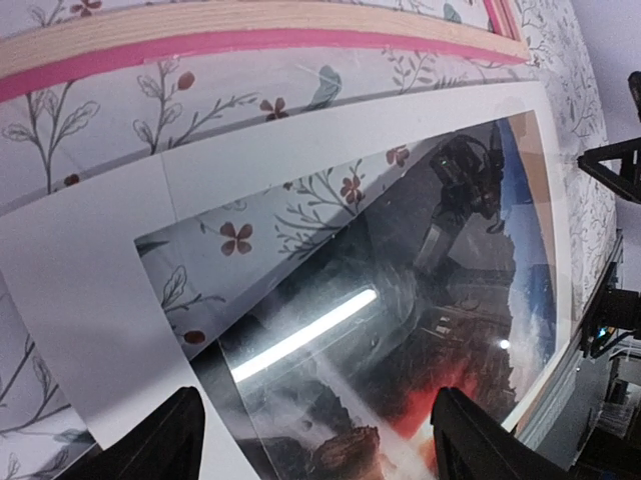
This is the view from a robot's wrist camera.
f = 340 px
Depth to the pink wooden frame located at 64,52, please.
8.0 centimetres
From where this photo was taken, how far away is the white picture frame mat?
9.8 centimetres
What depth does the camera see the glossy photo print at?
16.2 centimetres
